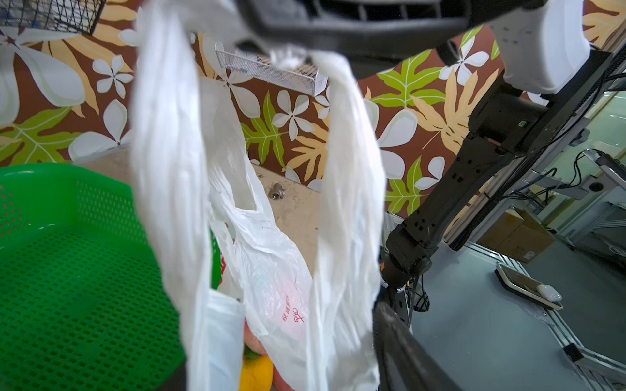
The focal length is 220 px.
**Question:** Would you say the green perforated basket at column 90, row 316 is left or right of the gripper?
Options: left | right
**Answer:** left

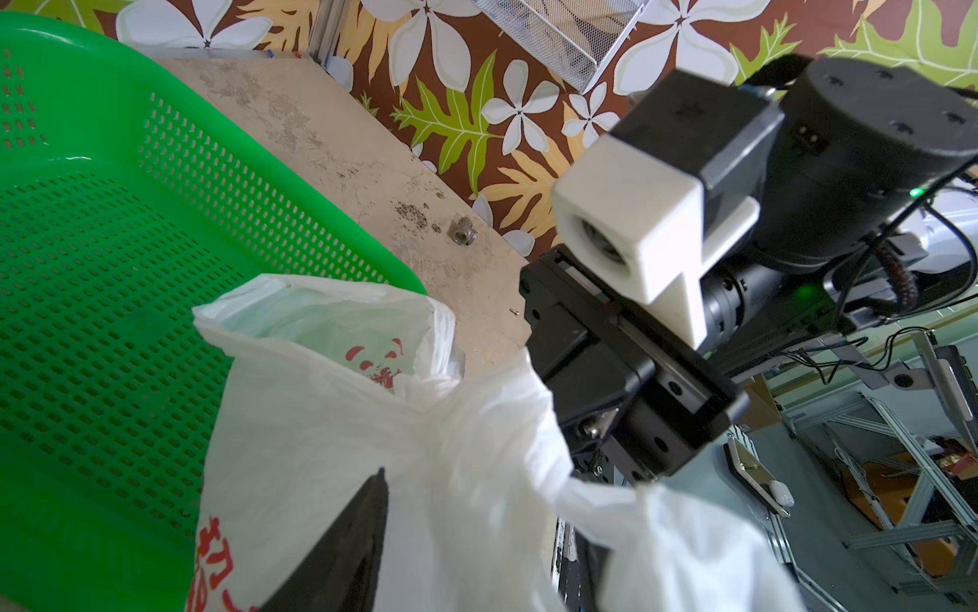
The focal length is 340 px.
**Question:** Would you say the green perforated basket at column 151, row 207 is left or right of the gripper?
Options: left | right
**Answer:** left

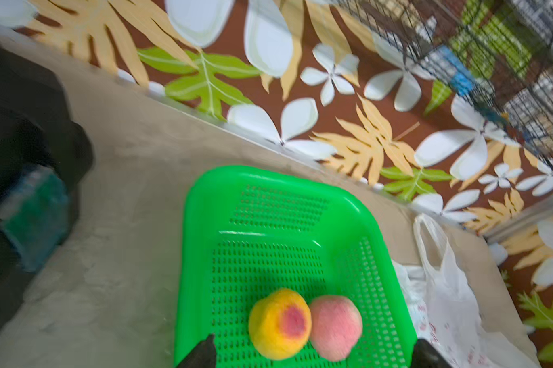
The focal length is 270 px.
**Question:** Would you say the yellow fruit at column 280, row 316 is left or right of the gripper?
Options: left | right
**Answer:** left

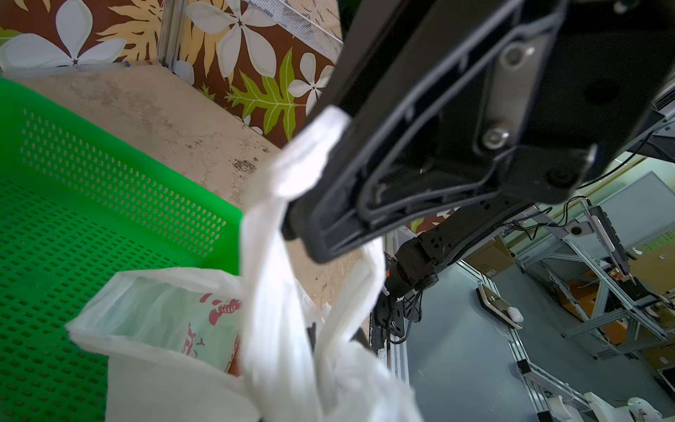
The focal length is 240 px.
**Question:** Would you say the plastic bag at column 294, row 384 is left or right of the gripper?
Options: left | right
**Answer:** left

